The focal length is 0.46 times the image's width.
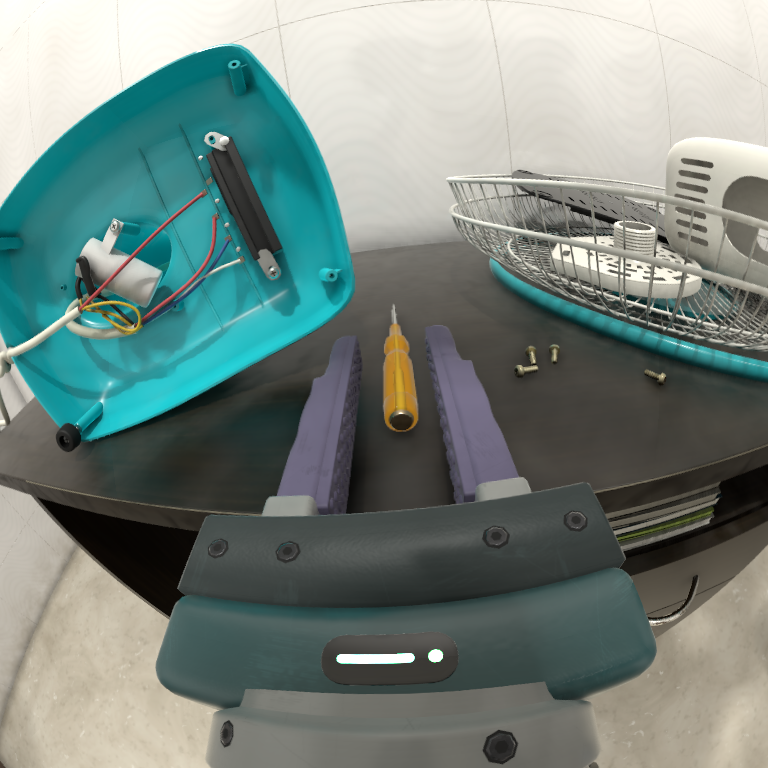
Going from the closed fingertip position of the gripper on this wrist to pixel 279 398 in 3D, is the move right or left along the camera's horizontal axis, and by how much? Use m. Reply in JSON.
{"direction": "left", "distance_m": 0.063}

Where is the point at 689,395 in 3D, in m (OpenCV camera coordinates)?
(0.165, 0.006, 0.139)

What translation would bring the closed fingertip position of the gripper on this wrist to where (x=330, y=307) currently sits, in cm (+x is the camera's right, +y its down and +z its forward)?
(-3.7, -2.9, 4.1)

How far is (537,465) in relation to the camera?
0.126 meters

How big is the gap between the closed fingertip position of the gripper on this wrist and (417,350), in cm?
5.2

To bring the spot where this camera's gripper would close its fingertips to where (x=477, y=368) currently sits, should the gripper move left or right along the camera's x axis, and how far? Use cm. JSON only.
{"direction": "right", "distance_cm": 4.8}

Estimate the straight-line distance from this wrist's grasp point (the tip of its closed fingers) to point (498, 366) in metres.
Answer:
0.064

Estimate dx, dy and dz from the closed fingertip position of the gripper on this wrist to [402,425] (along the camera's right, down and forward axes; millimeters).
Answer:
(4, 36, -17)

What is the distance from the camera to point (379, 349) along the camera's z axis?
0.224 m

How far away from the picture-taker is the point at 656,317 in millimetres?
215

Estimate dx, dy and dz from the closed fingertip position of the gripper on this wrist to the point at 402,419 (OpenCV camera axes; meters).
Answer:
(0.004, 0.033, -0.019)

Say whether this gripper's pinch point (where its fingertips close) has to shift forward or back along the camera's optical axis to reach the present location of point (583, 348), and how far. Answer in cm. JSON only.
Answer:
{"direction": "forward", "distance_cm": 2.5}

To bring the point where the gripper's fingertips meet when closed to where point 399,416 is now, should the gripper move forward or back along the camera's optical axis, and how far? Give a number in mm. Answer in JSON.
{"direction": "back", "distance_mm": 20}

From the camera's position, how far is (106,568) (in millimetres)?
301

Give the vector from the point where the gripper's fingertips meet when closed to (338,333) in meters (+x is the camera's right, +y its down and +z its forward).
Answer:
(-0.038, -0.019, 0.087)

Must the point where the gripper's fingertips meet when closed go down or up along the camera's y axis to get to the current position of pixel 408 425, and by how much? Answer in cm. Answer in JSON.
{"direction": "down", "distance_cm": 3.6}

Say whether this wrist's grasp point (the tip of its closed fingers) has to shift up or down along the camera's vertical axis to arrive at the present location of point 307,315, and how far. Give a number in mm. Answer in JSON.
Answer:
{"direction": "up", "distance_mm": 27}
